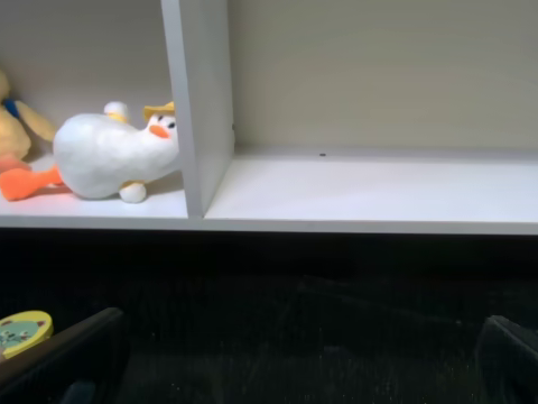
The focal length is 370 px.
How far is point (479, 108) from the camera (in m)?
0.462
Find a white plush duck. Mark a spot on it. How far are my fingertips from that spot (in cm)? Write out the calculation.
Where the fingertips would meet: pixel (307, 314), depth ≈ 9.8 cm
White plush duck: pixel (112, 157), depth ≈ 33.0 cm
Ahead = object depth − fingertip depth = 33.0 − 9.8 = 23.2 cm
Right of the fingertips ≈ -17.6 cm
Down from the fingertips ≈ -7.3 cm
Total distance = √(ahead² + right² + down²) = √(23.2² + (-17.6)² + (-7.3)²) = 30.0 cm
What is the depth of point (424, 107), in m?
0.463
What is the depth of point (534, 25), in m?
0.419
